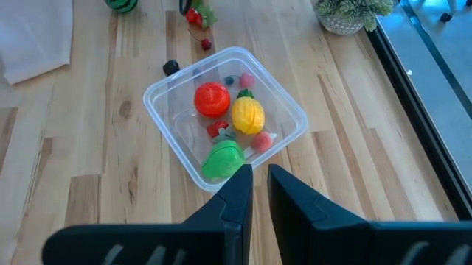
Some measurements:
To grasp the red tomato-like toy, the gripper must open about 5 cm.
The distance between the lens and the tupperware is 39 cm.
